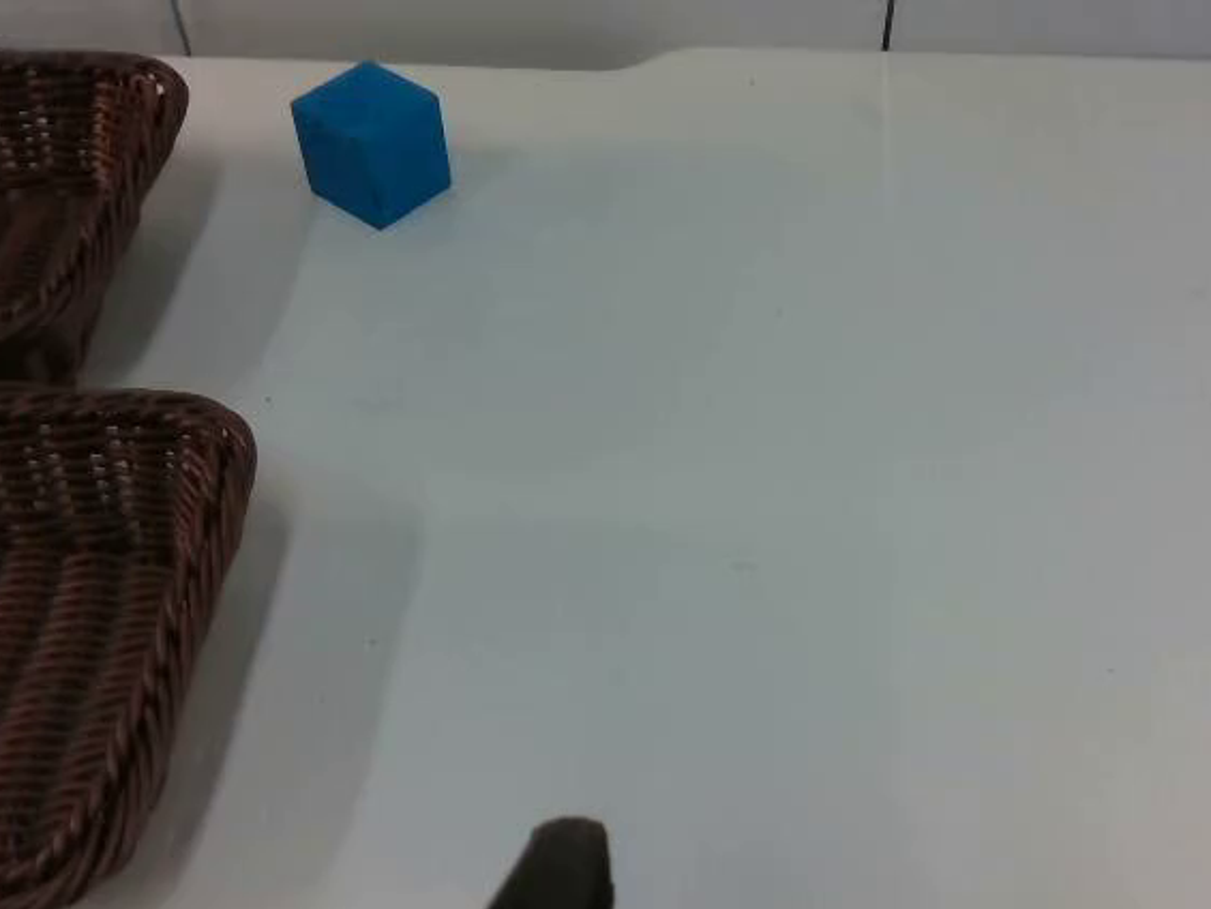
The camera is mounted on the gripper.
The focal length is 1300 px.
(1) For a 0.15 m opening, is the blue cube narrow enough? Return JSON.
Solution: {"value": true}
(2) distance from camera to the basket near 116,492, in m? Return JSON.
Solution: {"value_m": 0.471}
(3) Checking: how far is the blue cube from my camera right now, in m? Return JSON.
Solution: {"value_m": 0.595}
